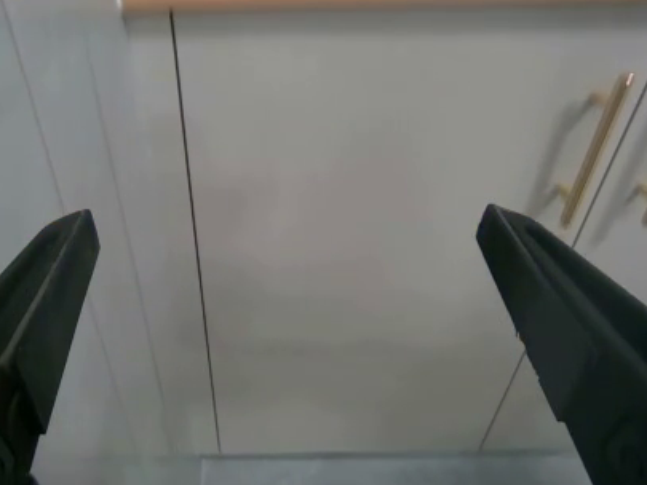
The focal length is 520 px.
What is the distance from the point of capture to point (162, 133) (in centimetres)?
41.0

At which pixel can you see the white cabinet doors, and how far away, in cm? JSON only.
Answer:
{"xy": [382, 241], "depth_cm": 52.1}

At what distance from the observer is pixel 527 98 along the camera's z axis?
0.45 meters

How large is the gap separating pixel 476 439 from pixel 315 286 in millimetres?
410

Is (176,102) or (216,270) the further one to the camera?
(216,270)

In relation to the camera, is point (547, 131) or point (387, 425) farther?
point (387, 425)

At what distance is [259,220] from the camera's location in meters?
0.48

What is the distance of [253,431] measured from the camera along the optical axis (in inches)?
27.81

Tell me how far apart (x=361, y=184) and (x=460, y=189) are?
0.09m

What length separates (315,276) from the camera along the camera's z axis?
53.7 centimetres

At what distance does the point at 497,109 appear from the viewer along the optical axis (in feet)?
1.47

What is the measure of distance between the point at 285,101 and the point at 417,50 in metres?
0.11

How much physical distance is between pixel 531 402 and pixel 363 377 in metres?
0.24

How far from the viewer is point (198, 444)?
2.337 feet

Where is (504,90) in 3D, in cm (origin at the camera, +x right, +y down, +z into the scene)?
(14.3, -12.2, 44.0)

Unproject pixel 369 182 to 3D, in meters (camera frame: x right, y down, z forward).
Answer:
(0.040, -0.054, 0.475)

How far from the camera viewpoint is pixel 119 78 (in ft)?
1.13

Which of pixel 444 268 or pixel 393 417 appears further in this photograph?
pixel 393 417
